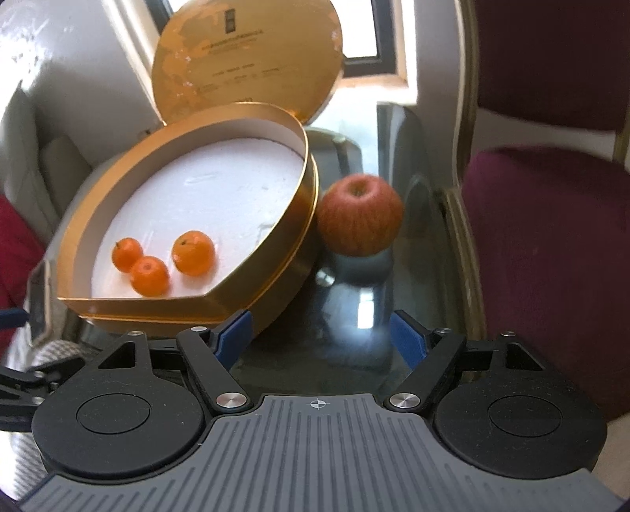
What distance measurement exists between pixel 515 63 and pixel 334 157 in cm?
31.1

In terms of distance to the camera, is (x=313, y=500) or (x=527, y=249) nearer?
(x=313, y=500)

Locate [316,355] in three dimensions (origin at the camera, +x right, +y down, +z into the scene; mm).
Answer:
(-6, 93, 254)

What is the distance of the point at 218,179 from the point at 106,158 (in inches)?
20.57

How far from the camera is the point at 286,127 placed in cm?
35.4

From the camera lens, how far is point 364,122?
1.538 feet

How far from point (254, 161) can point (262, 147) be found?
30 mm

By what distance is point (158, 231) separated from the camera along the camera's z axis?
0.35 m

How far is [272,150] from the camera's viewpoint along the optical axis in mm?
393

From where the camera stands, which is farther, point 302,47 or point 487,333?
point 302,47

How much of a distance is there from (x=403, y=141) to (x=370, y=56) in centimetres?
24.2

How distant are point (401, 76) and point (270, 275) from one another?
1.682 ft

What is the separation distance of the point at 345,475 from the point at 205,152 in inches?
18.92

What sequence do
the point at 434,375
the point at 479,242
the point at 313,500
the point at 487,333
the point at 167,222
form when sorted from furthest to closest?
the point at 167,222 > the point at 479,242 > the point at 487,333 > the point at 434,375 > the point at 313,500

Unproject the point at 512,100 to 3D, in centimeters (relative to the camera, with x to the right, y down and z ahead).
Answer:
(27.0, -21.7, 31.7)

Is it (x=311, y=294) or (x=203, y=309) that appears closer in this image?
(x=203, y=309)

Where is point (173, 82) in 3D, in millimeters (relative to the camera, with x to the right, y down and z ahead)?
(-270, -305, 416)

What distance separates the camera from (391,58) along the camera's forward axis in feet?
1.61

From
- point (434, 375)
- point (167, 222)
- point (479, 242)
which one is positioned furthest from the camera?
point (167, 222)

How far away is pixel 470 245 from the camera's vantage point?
0.31 metres

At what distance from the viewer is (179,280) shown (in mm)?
296

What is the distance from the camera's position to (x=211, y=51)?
1.266 ft

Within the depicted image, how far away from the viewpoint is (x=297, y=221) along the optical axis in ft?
0.82
